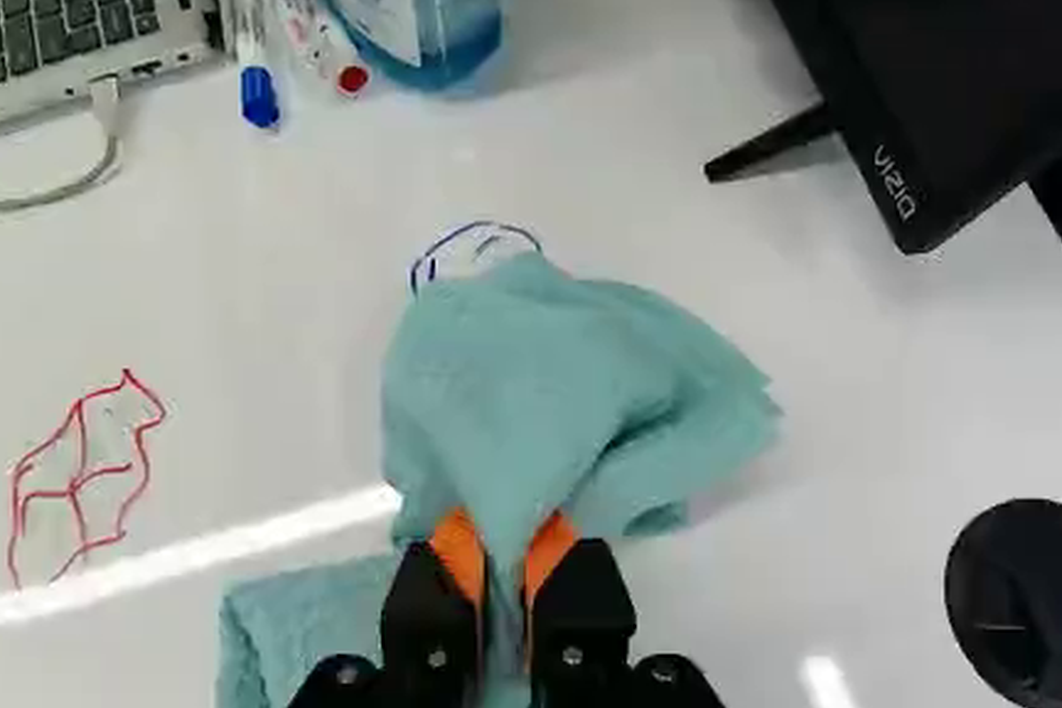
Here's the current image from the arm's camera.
- How far away from the viewer does the red pen scrawl sit?
- 273 mm
- So how long's the red pen scrawl?
- 99 mm
